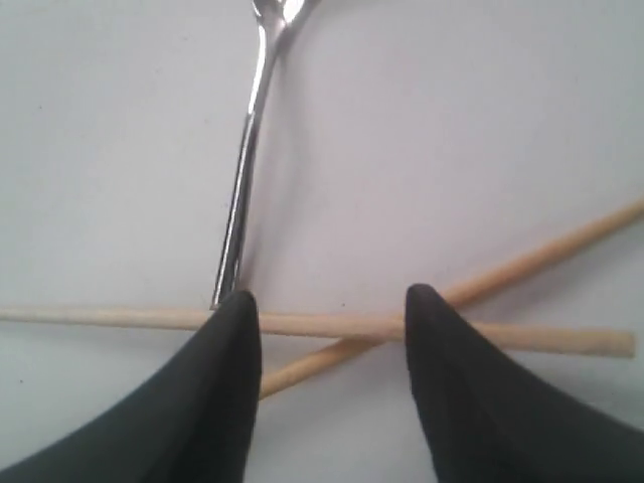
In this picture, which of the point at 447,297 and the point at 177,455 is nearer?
the point at 177,455

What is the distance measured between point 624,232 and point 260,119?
12.6 cm

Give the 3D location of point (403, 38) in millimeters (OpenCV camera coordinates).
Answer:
(29, -62, 173)

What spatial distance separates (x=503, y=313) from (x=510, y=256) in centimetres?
1.9

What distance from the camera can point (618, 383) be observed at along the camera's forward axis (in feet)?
0.51

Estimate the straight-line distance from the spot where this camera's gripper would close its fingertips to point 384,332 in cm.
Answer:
5.2

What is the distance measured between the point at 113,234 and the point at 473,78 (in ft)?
0.47

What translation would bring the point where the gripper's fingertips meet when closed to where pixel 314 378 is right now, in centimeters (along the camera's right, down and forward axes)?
(-0.2, 2.4, 5.3)

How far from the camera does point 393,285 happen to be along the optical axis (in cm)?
16.9

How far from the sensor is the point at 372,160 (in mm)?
173

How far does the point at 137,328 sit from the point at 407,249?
10.5cm

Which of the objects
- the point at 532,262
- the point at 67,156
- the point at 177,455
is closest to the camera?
the point at 177,455

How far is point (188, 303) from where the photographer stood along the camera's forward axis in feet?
0.60

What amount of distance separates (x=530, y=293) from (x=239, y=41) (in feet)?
0.44

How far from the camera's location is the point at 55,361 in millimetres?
194

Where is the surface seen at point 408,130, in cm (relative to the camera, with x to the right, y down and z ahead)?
(3.0, -3.0, 17.1)

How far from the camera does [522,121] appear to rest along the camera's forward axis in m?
0.16

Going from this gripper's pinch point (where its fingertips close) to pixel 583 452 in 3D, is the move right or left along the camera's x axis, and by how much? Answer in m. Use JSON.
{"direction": "right", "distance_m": 0.037}

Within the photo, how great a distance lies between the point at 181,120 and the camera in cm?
18.8

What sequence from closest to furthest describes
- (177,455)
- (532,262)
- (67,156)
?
(177,455) < (532,262) < (67,156)

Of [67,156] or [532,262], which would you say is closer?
[532,262]

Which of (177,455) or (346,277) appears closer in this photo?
(177,455)

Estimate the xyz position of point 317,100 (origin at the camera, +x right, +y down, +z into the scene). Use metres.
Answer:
(-0.001, -0.042, 0.177)

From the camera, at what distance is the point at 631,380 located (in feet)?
0.51

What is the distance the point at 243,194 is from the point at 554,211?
0.11 metres

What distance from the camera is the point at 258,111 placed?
0.595 ft

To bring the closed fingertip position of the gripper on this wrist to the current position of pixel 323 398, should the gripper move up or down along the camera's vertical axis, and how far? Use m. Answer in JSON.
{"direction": "down", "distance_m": 0.030}
